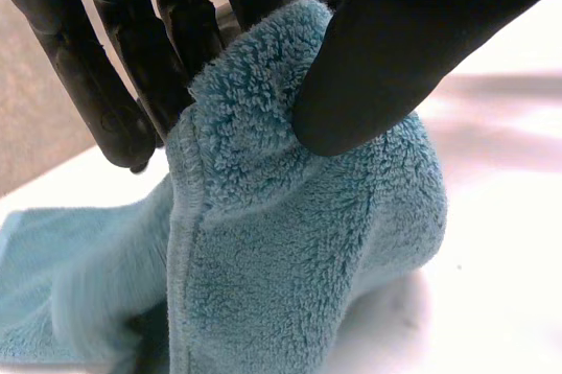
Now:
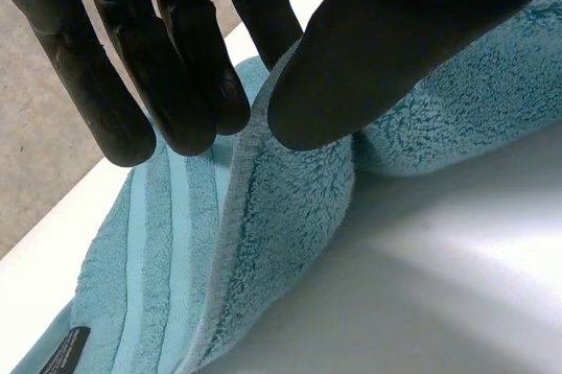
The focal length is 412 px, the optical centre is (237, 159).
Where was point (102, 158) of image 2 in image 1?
[55, 167]
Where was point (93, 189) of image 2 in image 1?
[41, 195]
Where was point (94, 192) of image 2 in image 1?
[41, 198]
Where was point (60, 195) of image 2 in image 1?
[5, 191]
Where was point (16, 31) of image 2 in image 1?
[12, 39]
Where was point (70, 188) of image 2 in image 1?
[17, 187]
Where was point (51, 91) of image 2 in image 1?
[27, 98]
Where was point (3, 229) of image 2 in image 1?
out of view
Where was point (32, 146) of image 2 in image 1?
out of view
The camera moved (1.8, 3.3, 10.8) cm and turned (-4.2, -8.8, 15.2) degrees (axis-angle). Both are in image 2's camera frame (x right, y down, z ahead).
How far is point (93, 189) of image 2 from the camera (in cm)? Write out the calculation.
Same point in image 1: (41, 195)
Lens distortion: small
Without the rotation = (41, 195) rotated by (4.2, 8.8, -15.2) degrees = (125, 203)
Parallax in x = 125 - 93 = 32 px
Pixels from centre = 125 - 237 = -112 px
Depth = (focal length * move right - pixels from centre * move ahead) / parallax = (412 * 1.8 - (-112) * 10.8) / 32 = (741.6 - (-1209.6)) / 32 = 1951.2 / 32 = 61.0 cm
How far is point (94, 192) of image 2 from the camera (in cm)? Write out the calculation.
Same point in image 1: (41, 198)
Lens distortion: small
Without the rotation = (41, 198) rotated by (4.2, 8.8, -15.2) degrees = (126, 205)
Parallax in x = 126 - 94 = 32 px
Pixels from centre = 126 - 237 = -111 px
Depth = (focal length * move right - pixels from centre * move ahead) / parallax = (412 * 1.8 - (-111) * 10.8) / 32 = (741.6 - (-1198.8)) / 32 = 1940.4 / 32 = 60.6 cm
